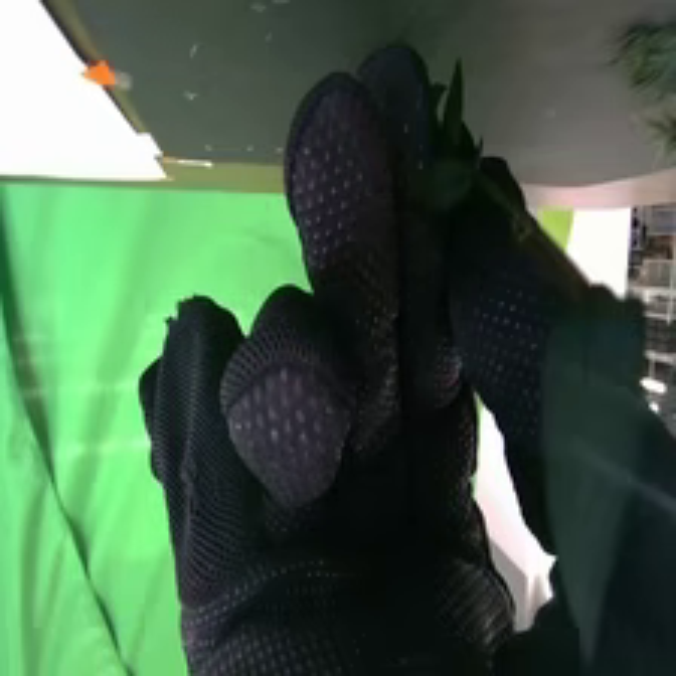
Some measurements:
The estimated depth of the spot at 73,523 from the camera is 1098 millimeters.
The spot at 137,321 lies at roughly 1099 millimeters from the camera.
The spot at 245,233 is at a depth of 1189 millimeters.
From where the picture was taken, the spot at 146,529 is about 1165 millimeters away.
The distance between the lens and the spot at 131,414 is 1120 millimeters.
The spot at 58,318 appears at a camera distance of 1037 millimeters.
Measured in 3D, the distance from the spot at 137,321 to the spot at 58,318 is 215 millimeters.
